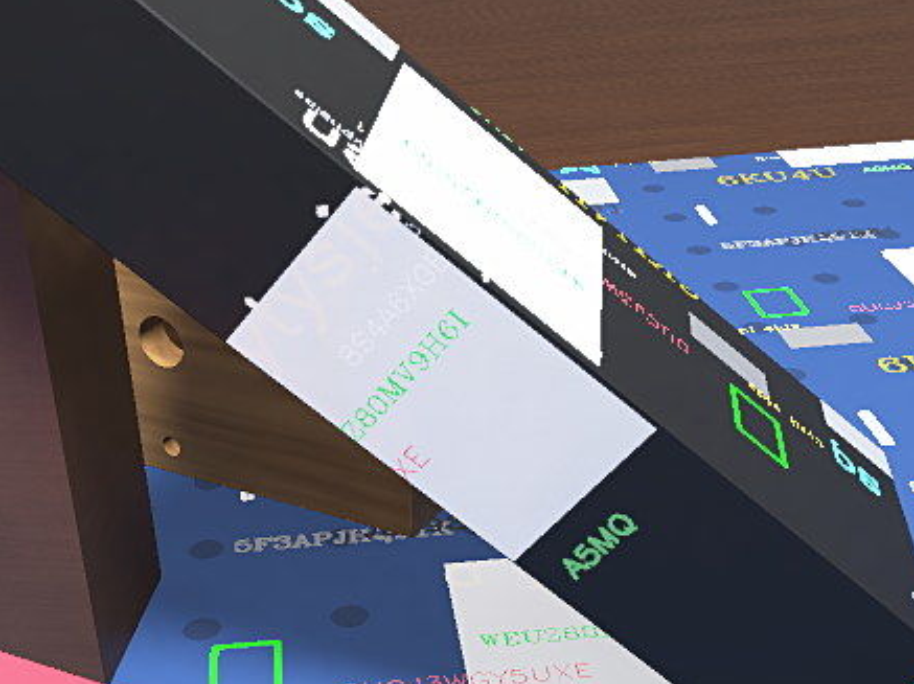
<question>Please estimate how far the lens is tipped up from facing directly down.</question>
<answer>65 deg.</answer>
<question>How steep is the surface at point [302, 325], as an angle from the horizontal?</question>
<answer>90 deg.</answer>
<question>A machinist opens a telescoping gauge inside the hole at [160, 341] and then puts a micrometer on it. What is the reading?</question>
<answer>1.7 cm.</answer>
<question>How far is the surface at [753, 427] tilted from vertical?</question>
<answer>48 deg.</answer>
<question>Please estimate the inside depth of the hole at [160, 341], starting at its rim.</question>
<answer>1.2 cm.</answer>
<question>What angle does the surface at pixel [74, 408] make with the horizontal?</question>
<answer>90 deg.</answer>
